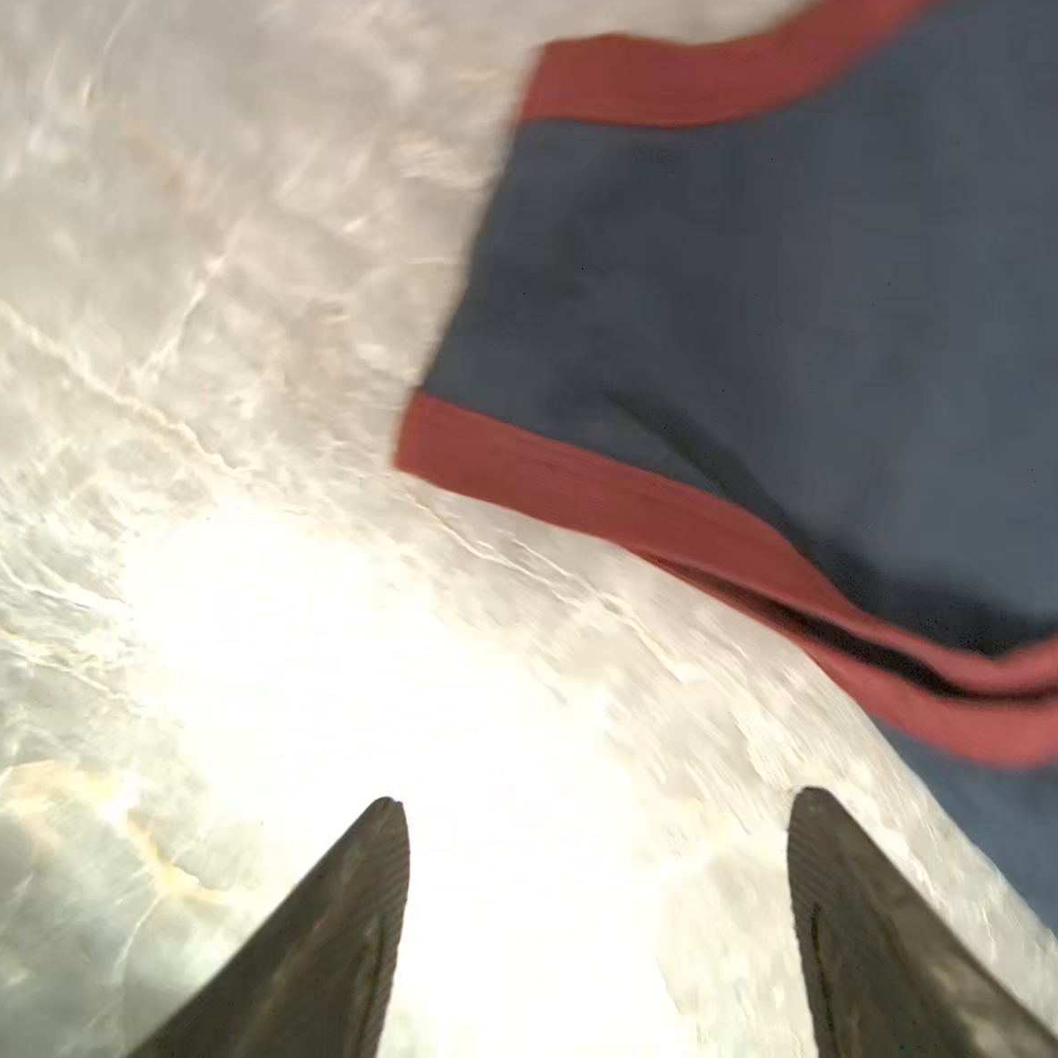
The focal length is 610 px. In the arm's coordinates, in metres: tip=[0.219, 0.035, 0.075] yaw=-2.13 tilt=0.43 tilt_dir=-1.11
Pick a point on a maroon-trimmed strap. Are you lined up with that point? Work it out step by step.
Maroon-trimmed strap: pixel (1026, 706)
Going straight down, the gripper lands at: (531, 670)
Gap right in the image ≈ 0.155 m
Gap up in the image ≈ -0.021 m
Image right, in the arm's axes = (cos(yaw), sin(yaw)) = (cos(-2.13), sin(-2.13)) = (-0.531, -0.848)
Image up, in the arm's axes = (-sin(yaw), cos(yaw)) = (0.848, -0.531)
Move = gap right × image right + gap up × image up = 0.155 × (-0.531, -0.848) + (-0.021) × (0.848, -0.531) = (-0.100, -0.120) m
Target = tip + move = (0.219, 0.035) + (-0.100, -0.120) = (0.119, -0.085) m
Length of the move = √((-0.100)² + (-0.120)²) = 0.156 m
Lined up (within 0.02 m)? 0.156 ≥ 0.02, so no
